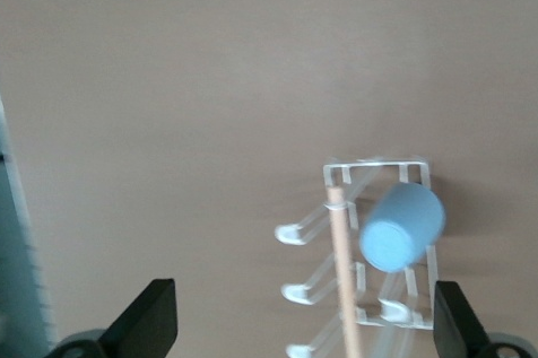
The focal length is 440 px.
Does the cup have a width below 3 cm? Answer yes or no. no
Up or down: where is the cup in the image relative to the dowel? up
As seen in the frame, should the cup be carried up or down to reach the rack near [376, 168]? up
